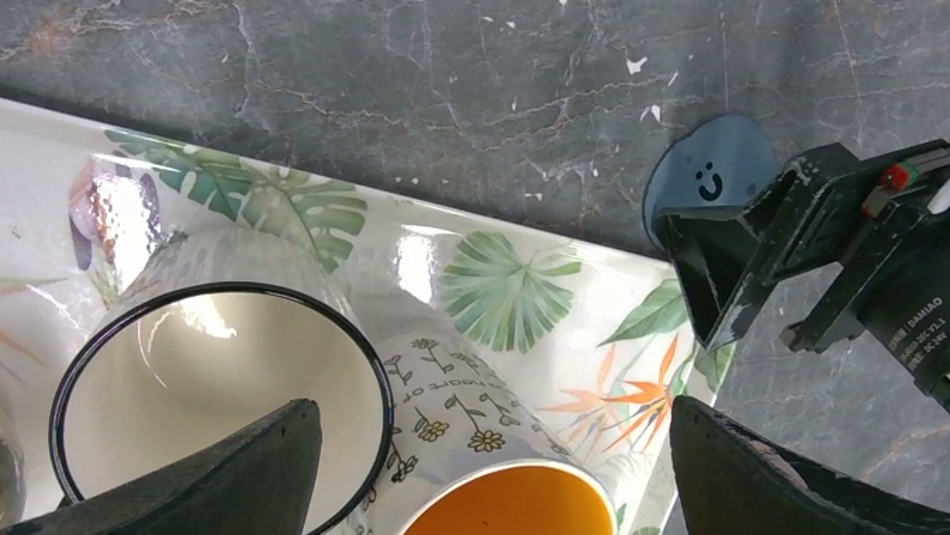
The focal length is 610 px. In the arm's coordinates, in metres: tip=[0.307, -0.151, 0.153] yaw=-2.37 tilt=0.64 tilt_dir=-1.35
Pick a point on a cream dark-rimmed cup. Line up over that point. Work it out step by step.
Cream dark-rimmed cup: pixel (230, 337)
Where the gripper would land: (381, 274)
Error right in the picture ≈ -0.066 m
Error up in the picture ≈ -0.017 m
Picture right, in the arm's axes = (cos(yaw), sin(yaw)) = (cos(-2.37), sin(-2.37)) = (-0.717, -0.697)
Picture up, in the arm's axes = (-sin(yaw), cos(yaw)) = (0.697, -0.717)
Move = error right × picture right + error up × picture up = -0.066 × (-0.717, -0.697) + (-0.017) × (0.697, -0.717) = (0.035, 0.058) m
Target = tip + move = (0.307, -0.151) + (0.035, 0.058) = (0.342, -0.093) m
Length of the move = √(0.035² + 0.058²) = 0.068 m
Lined up before moving (within 0.02 m)? 0.068 ≥ 0.02, so no
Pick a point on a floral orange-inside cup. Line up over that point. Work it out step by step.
Floral orange-inside cup: pixel (479, 530)
Where the gripper would land: (381, 274)
Error right in the picture ≈ 0.023 m
Error up in the picture ≈ -0.104 m
Picture right, in the arm's axes = (cos(yaw), sin(yaw)) = (cos(-2.37), sin(-2.37)) = (-0.717, -0.697)
Picture up, in the arm's axes = (-sin(yaw), cos(yaw)) = (0.697, -0.717)
Move = error right × picture right + error up × picture up = 0.023 × (-0.717, -0.697) + (-0.104) × (0.697, -0.717) = (-0.089, 0.059) m
Target = tip + move = (0.307, -0.151) + (-0.089, 0.059) = (0.218, -0.092) m
Length of the move = √((-0.089)² + 0.059²) = 0.107 m
Lined up before moving (within 0.02 m)? 0.107 ≥ 0.02, so no
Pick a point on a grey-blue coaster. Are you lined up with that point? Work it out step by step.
Grey-blue coaster: pixel (715, 168)
Where the gripper would land: (381, 274)
Error right in the picture ≈ 0.181 m
Error up in the picture ≈ 0.039 m
Picture right, in the arm's axes = (cos(yaw), sin(yaw)) = (cos(-2.37), sin(-2.37)) = (-0.717, -0.697)
Picture up, in the arm's axes = (-sin(yaw), cos(yaw)) = (0.697, -0.717)
Move = error right × picture right + error up × picture up = 0.181 × (-0.717, -0.697) + 0.039 × (0.697, -0.717) = (-0.103, -0.154) m
Target = tip + move = (0.307, -0.151) + (-0.103, -0.154) = (0.204, -0.305) m
Length of the move = √((-0.103)² + (-0.154)²) = 0.185 m
Lined up (within 0.02 m)? 0.185 ≥ 0.02, so no
